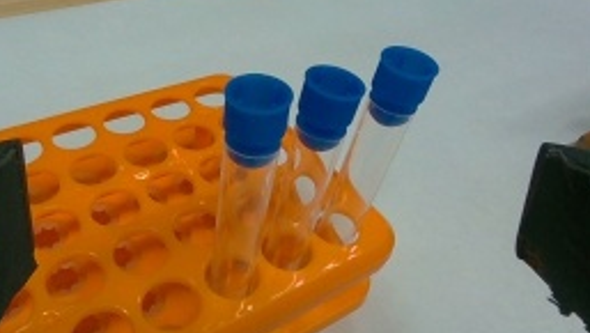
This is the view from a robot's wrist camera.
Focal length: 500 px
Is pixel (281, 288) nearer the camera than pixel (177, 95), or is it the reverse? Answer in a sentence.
Of the two, pixel (281, 288) and pixel (177, 95), the one nearest the camera is pixel (281, 288).

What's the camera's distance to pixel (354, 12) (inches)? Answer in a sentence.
Pixel (354, 12) appears at a camera distance of 17.3 inches.

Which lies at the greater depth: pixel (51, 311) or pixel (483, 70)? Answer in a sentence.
When pixel (51, 311) and pixel (483, 70) are compared by camera distance, the farther is pixel (483, 70).

